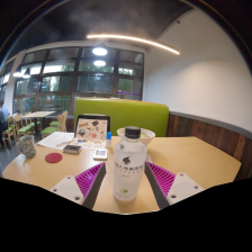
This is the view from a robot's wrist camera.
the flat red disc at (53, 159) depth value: 0.312 m
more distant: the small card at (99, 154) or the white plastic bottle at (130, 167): the small card
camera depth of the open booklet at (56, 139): 0.510 m
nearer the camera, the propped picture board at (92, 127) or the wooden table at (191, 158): the wooden table
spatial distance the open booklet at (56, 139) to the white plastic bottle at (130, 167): 0.571 m
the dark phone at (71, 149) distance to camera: 0.410 m
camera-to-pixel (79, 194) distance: 0.061 m
